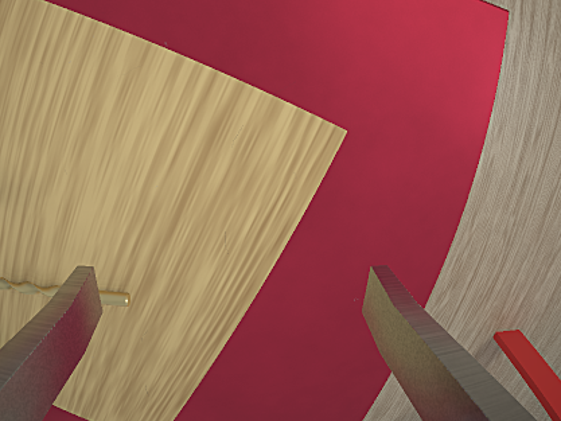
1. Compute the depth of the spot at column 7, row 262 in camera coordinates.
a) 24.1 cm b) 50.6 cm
a
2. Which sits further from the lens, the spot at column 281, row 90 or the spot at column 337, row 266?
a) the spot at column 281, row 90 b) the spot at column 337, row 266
b
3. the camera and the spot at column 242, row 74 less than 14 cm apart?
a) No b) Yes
a
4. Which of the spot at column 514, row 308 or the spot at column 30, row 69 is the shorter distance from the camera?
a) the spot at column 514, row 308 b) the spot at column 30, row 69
b
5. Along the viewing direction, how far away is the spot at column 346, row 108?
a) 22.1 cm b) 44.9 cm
a
